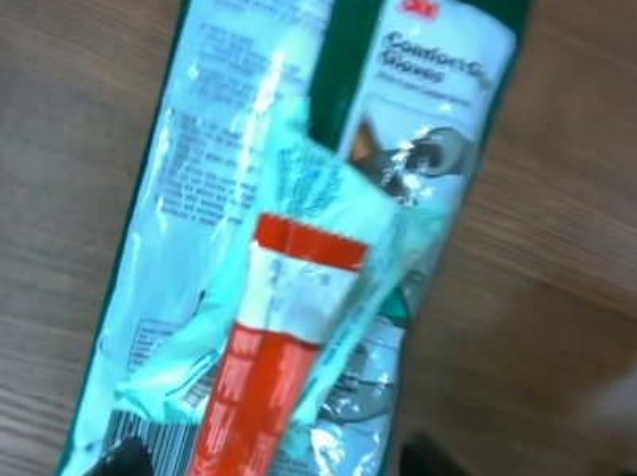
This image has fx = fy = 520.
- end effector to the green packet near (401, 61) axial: 15.3 cm
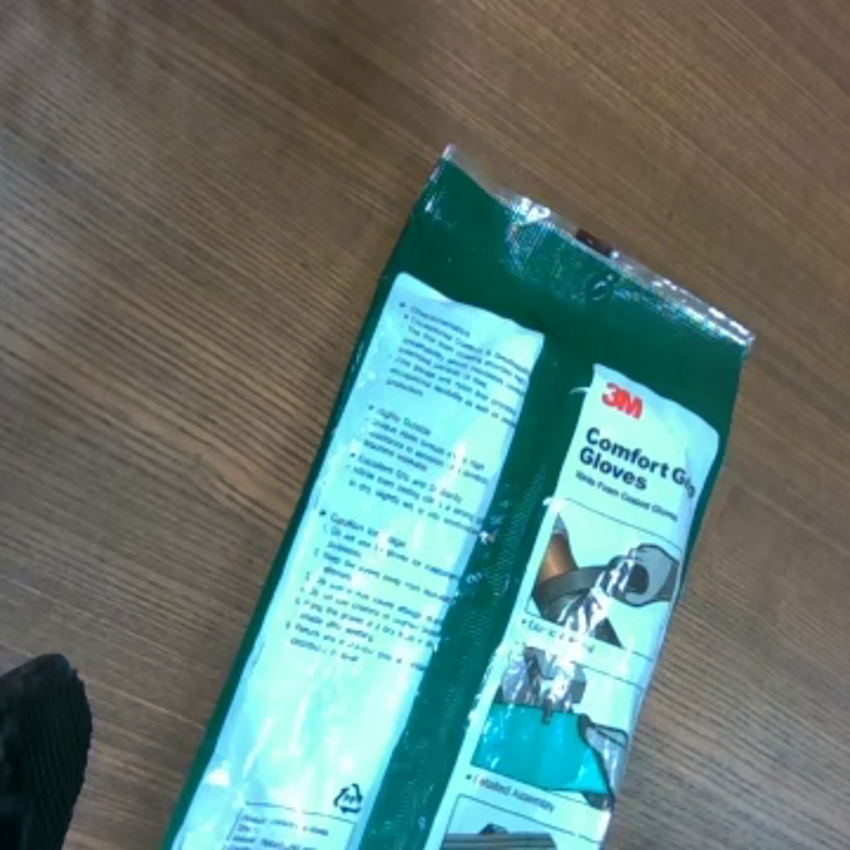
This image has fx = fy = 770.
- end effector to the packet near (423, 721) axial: 9.0 cm
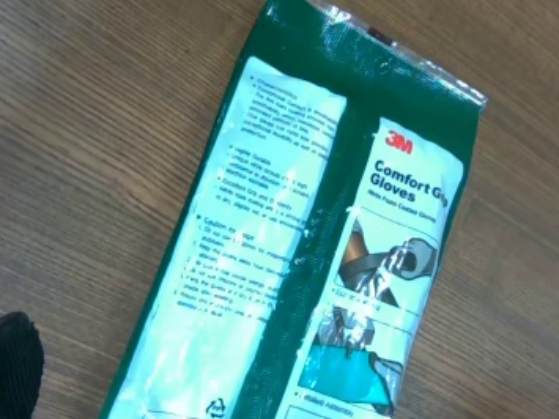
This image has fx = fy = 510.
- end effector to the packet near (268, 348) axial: 9.2 cm
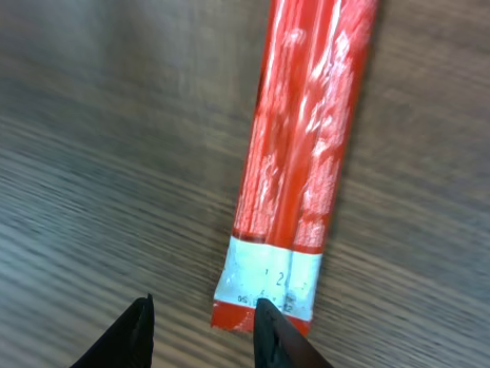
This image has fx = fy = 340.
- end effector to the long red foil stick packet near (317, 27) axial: 3.5 cm
